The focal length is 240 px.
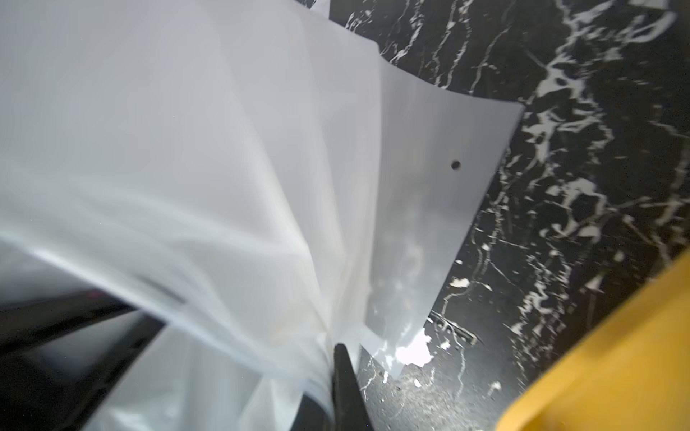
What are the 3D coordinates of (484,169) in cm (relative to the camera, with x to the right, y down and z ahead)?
(13.4, -4.1, 21.5)

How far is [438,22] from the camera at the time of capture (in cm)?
26.5

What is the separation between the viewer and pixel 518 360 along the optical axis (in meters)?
0.181

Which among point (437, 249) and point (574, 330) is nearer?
point (574, 330)

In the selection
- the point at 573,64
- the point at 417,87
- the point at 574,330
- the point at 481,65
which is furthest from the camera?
the point at 417,87

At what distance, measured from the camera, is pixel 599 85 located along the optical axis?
176 mm

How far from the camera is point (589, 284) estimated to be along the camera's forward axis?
0.164m

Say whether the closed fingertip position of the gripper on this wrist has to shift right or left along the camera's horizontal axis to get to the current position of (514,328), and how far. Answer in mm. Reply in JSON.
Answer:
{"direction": "right", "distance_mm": 137}

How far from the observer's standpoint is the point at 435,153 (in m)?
0.245

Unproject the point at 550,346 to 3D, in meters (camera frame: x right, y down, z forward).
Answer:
(0.153, 0.085, 0.171)

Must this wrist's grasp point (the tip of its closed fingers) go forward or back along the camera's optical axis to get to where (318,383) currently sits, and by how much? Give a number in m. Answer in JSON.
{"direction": "back", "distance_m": 0.023}

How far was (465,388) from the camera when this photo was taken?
19.9 centimetres

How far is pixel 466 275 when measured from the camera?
21.2 centimetres

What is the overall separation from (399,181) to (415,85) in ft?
0.343

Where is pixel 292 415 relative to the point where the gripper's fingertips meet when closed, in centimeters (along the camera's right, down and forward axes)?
(-3.4, 9.4, 9.4)

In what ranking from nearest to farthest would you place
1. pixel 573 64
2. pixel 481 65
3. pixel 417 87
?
pixel 573 64
pixel 481 65
pixel 417 87

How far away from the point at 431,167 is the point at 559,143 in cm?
9.6

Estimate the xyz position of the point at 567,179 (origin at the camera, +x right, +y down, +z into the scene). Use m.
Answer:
(0.173, -0.027, 0.179)

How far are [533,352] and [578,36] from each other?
22.8 centimetres

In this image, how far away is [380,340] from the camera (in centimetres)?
25.2

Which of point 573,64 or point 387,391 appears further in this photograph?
point 387,391

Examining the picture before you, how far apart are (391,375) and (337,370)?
0.655 feet

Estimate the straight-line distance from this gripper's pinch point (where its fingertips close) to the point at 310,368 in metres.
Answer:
0.020

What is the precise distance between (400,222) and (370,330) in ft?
0.373

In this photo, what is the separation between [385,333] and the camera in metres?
0.250

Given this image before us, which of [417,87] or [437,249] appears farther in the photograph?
[417,87]

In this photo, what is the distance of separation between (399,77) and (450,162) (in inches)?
4.83
